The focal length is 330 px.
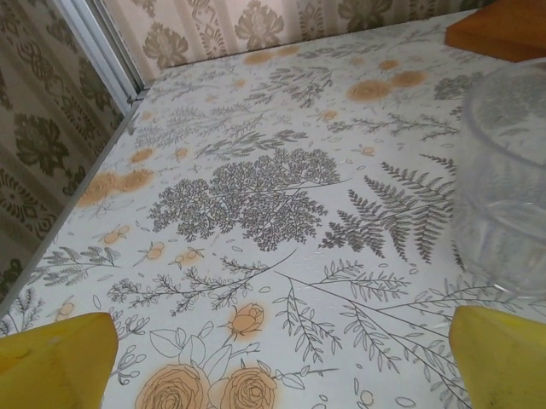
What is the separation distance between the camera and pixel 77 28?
0.432 m

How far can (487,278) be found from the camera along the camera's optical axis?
176 millimetres

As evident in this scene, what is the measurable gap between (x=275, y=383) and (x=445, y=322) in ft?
0.298

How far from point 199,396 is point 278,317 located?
0.057 m

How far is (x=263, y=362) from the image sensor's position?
6.78 inches

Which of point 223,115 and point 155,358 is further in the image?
point 223,115

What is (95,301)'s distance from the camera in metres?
0.223

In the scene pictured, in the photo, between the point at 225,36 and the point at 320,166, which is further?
the point at 225,36

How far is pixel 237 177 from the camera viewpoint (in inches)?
11.05

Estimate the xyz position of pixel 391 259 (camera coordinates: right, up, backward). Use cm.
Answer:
(6.9, -3.2, -19.8)

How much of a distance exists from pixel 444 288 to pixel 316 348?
7.6 cm

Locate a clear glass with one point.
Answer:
[508, 179]

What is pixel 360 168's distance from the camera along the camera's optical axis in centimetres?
25.6

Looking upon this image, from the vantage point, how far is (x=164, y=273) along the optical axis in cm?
22.7

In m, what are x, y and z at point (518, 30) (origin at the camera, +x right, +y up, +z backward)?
(0.232, 0.167, -0.315)

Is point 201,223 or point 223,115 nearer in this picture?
point 201,223

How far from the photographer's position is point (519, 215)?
0.431ft

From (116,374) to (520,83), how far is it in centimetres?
25.2
